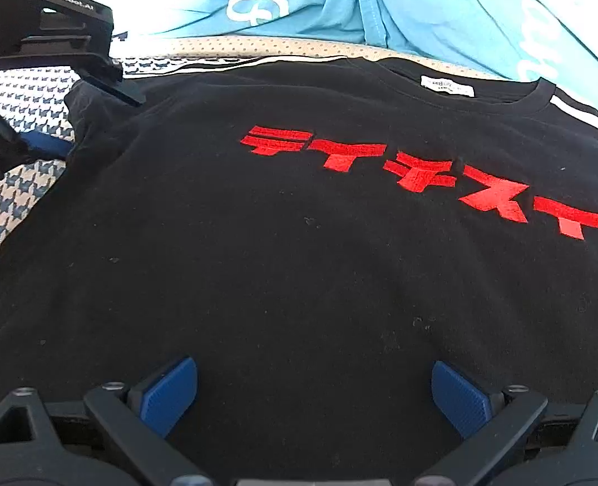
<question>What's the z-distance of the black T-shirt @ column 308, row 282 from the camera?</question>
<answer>approximately 17.6 cm</answer>
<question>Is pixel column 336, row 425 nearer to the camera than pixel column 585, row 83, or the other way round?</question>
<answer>pixel column 336, row 425</answer>
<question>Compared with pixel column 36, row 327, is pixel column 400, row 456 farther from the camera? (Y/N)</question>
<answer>N</answer>
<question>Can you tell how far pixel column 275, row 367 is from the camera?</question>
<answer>approximately 14.9 cm</answer>
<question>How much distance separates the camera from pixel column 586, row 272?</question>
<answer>approximately 16.7 cm</answer>
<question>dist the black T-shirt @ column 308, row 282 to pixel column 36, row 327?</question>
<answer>approximately 12.9 cm</answer>
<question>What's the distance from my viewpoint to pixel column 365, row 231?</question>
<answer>approximately 19.4 cm</answer>
